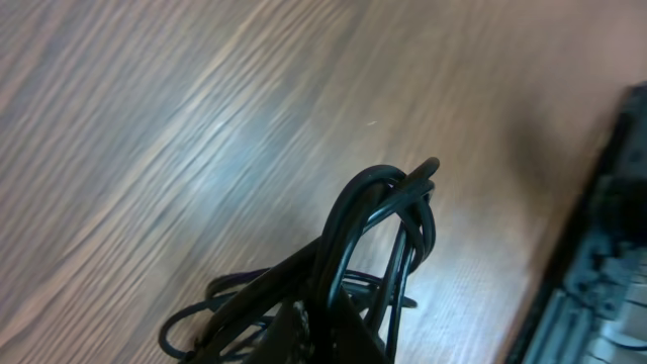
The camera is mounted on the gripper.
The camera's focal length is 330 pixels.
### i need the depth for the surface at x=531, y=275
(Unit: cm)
About 32.0 cm

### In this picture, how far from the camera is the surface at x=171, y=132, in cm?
About 26.0 cm

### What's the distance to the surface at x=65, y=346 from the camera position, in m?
About 0.233 m

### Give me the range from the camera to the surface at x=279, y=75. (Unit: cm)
About 28.2 cm

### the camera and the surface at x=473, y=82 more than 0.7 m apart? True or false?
False

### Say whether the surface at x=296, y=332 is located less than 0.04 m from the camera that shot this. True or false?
False

